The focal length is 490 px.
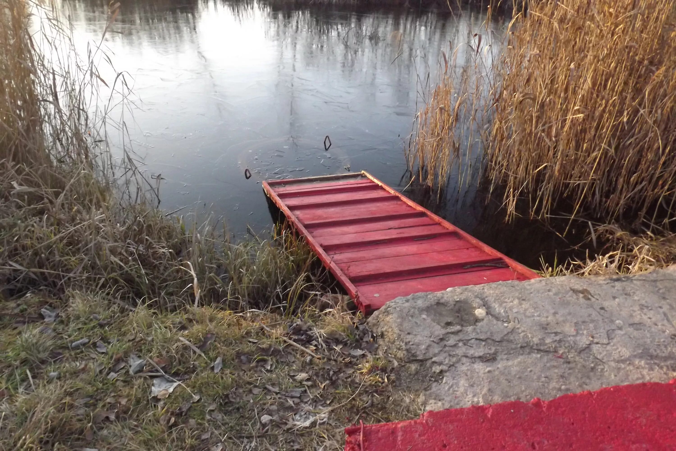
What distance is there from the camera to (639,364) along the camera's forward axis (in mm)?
1548

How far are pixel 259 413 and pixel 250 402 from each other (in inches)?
1.9

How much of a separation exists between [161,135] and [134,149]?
38 centimetres

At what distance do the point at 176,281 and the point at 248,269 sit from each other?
41 cm

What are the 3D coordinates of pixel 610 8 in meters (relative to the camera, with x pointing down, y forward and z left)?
(-1.24, 2.80, -1.56)

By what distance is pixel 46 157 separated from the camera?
8.38 feet

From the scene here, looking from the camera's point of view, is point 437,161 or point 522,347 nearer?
point 522,347

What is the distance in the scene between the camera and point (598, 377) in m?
1.50

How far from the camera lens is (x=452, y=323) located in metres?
1.72

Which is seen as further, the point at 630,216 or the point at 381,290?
the point at 630,216

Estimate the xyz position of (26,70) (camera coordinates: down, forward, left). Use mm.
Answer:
(-790, 2488, 1582)

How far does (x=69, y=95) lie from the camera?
8.76ft

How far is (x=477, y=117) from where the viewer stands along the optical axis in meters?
4.89

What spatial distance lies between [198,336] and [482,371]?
929 mm

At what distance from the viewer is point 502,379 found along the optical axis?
1.48 metres

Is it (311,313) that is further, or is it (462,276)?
(462,276)

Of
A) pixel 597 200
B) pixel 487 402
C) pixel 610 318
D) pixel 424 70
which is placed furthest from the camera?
pixel 424 70

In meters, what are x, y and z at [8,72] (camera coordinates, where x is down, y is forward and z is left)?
(-0.77, 2.44, 1.65)

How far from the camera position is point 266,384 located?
1476 millimetres

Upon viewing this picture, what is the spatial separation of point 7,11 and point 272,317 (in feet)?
7.10

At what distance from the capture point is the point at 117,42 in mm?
7387

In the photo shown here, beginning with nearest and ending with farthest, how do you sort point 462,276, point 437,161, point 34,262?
point 34,262
point 462,276
point 437,161

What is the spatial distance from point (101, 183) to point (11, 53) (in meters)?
0.78
